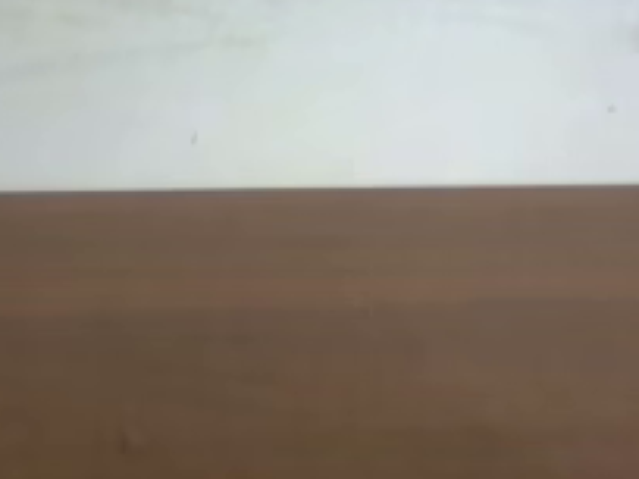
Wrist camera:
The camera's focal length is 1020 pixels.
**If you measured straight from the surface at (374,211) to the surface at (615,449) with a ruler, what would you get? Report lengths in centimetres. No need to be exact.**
24 centimetres

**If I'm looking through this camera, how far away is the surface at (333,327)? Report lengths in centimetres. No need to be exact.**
51 centimetres

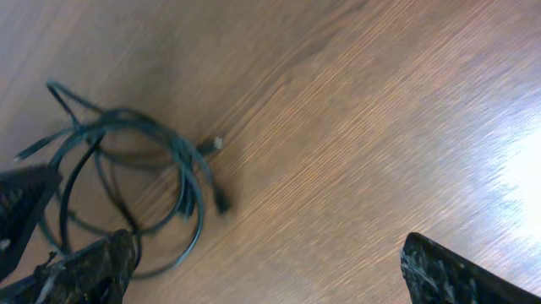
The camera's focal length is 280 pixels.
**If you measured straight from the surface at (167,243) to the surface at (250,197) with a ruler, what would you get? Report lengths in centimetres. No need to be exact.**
12 centimetres

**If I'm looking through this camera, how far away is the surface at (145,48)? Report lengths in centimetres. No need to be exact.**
33 centimetres

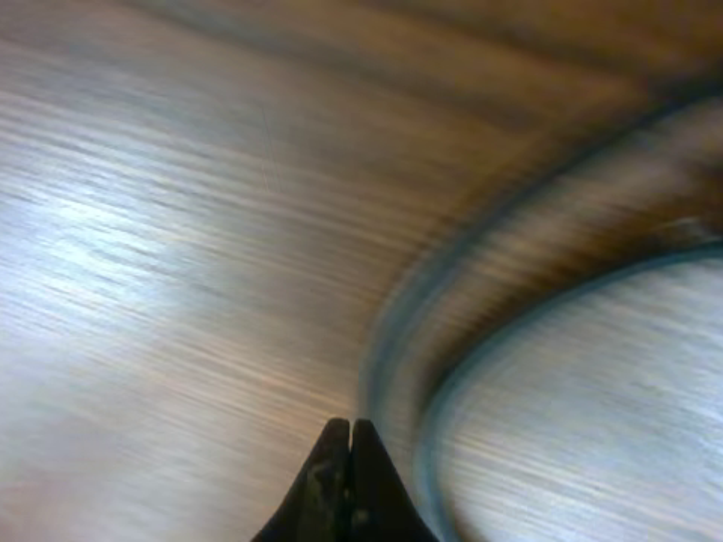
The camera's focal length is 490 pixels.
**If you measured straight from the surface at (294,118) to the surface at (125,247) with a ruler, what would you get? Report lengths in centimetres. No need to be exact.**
5 centimetres

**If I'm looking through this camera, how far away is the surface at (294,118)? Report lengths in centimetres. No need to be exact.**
8 centimetres

